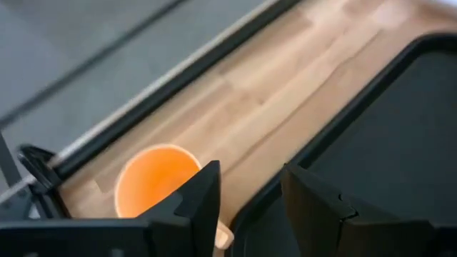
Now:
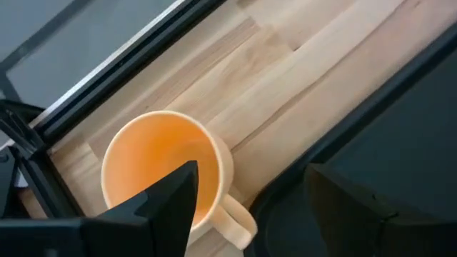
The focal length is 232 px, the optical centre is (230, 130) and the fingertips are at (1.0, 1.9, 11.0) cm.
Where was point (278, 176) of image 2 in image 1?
[251, 200]
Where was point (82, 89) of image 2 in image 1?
[93, 136]
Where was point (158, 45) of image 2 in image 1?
[158, 102]
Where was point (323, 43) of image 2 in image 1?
[282, 100]
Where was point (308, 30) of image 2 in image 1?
[270, 90]
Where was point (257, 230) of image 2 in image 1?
[234, 238]
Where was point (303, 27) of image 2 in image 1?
[266, 88]
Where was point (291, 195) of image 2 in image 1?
[262, 214]
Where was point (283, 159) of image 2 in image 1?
[254, 187]
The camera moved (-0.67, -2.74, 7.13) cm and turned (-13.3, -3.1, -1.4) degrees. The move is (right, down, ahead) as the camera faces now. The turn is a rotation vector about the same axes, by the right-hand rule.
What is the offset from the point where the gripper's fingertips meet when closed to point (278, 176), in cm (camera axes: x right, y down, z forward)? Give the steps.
In image 1: (251, 200)
Lens distortion: small
Corrected for the turn = (251, 200) rotated by (13.3, 3.1, 1.4) degrees = (262, 145)
Disparity in y = 145 − 176 = -31 px
Pixels from centre = 145 − 130 = 15 px
Depth = (focal length × move down − pixels from centre × move ahead) / disparity = (232 × (-2.74) − 15 × 7.13) / (-31) = (-635.68 − 106.95) / (-31) = -742.63 / (-31) = 24.0 cm
Right of the camera = (x − centre x) × depth / focal length = (278 − 230) × 24.0 / 232 = 5.0 cm
Down from the camera = (y − centre y) × depth / focal length = (176 − 130) × 24.0 / 232 = 4.8 cm
From the fingertips = (right, down, depth) − fingertips = (5.0, 4.8, 24.0) − (1.0, 1.9, 11.0) = (4.0, 2.9, 13.0) cm
Between the fingers? no
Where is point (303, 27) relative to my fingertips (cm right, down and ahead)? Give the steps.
In image 1: (266, 88)
Lens distortion: small
Corrected for the turn = (266, 88) rotated by (13.3, 3.1, 1.4) degrees = (284, 29)
Disparity in x = 284 − 303 = -19 px
Pixels from centre = 284 − 230 = 54 px
Depth = (focal length × move right − pixels from centre × move ahead) / disparity = (232 × (-0.67) − 54 × 7.13) / (-19) = (-155.44 − 385.02) / (-19) = -540.46 / (-19) = 28.4 cm
Right of the camera ≈ 9.0 cm
Down from the camera ≈ -12.8 cm
From the fingertips = (right, down, depth) − fingertips = (9.0, -12.8, 28.4) − (1.0, 1.9, 11.0) = (8.0, -14.7, 17.4) cm
Between the fingers? no
